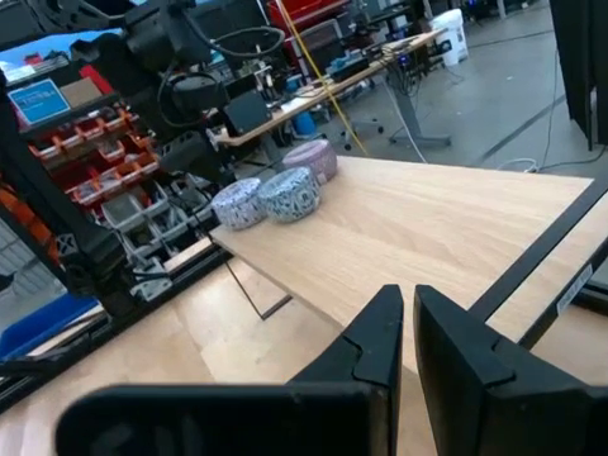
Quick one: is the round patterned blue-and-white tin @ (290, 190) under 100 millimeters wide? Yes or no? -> yes
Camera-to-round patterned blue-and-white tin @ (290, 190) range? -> The round patterned blue-and-white tin @ (290, 190) is at a depth of 409 millimeters.
